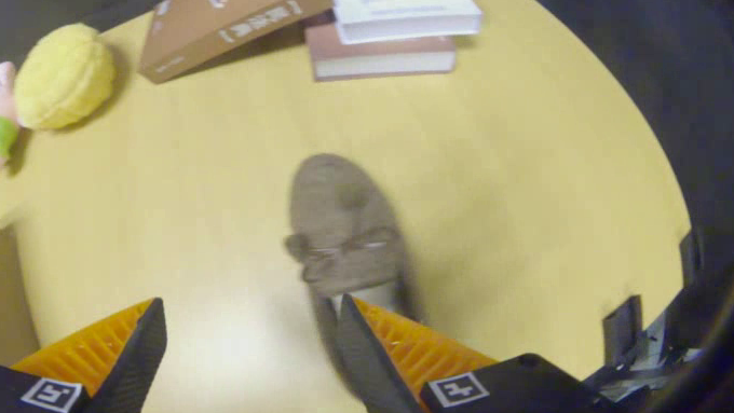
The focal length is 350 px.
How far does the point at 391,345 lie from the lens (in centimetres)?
11.9

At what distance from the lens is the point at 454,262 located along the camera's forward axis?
0.334 m

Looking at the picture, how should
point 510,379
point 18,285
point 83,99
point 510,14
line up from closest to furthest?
1. point 510,379
2. point 18,285
3. point 83,99
4. point 510,14

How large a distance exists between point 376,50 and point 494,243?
0.909 ft

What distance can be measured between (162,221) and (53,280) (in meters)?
0.179

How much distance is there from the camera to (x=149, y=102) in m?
0.403

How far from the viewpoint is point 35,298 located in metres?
0.280

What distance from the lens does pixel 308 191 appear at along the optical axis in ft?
0.971

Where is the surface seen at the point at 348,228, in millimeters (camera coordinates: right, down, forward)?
(-14, 19, 279)

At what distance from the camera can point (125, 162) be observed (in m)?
0.362

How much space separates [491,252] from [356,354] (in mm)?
245

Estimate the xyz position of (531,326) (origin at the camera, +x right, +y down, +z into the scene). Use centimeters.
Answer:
(17.4, 13.6, 30.9)

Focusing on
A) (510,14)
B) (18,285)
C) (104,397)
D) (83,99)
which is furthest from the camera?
(510,14)

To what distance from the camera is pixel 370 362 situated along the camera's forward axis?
115 mm

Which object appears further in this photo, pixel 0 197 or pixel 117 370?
pixel 0 197

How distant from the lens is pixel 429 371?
101 mm

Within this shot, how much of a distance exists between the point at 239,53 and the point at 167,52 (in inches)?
4.12

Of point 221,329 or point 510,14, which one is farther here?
point 510,14

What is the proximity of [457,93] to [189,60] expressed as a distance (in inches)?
13.91

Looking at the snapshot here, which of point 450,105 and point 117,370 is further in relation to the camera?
point 450,105

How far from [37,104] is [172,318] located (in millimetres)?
381

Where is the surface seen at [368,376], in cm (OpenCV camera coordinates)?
(0.5, 7.0, 11.5)

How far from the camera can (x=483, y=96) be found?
1.357 feet
